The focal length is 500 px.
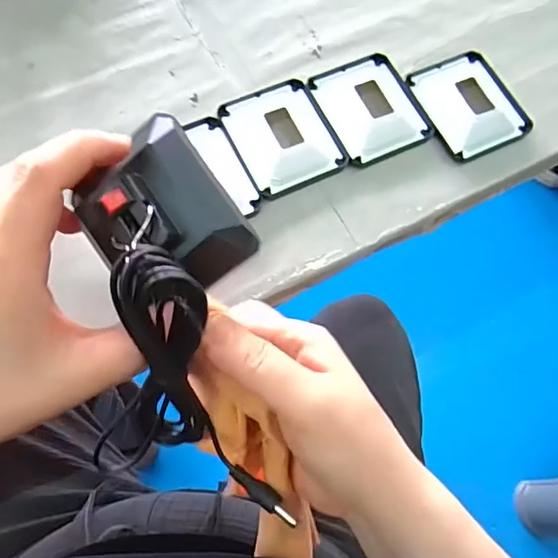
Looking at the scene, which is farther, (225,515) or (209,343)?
(225,515)

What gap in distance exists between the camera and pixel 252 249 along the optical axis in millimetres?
219

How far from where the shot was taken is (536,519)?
36.07 inches

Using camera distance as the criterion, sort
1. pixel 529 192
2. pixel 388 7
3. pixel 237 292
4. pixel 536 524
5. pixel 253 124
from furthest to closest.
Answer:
pixel 529 192 > pixel 536 524 > pixel 388 7 > pixel 253 124 > pixel 237 292

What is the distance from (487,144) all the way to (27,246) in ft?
1.028

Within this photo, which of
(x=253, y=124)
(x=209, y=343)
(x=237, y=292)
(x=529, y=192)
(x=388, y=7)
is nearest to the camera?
(x=209, y=343)

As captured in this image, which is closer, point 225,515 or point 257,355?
point 257,355

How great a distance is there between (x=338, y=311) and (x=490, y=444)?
744mm

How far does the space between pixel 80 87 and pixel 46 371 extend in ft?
0.822

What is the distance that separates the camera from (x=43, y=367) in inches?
7.41

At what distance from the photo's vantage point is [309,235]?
1.078 feet

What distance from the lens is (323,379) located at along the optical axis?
7.86 inches

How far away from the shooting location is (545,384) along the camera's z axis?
1.091m

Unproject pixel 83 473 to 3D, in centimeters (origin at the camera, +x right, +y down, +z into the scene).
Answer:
(-17.6, 17.5, 45.0)

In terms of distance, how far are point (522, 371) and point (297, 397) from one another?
1.089 m

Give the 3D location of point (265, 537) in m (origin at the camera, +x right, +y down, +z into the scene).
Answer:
(-0.007, 0.135, 0.260)

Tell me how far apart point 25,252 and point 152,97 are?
0.729 ft

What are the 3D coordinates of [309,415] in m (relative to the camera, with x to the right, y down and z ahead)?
(0.012, 0.054, 0.198)

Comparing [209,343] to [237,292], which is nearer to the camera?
[209,343]

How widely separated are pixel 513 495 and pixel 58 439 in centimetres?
93.9

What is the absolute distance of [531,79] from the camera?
0.388 meters

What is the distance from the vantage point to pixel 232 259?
0.219 m

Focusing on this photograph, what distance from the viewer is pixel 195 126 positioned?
35.0cm
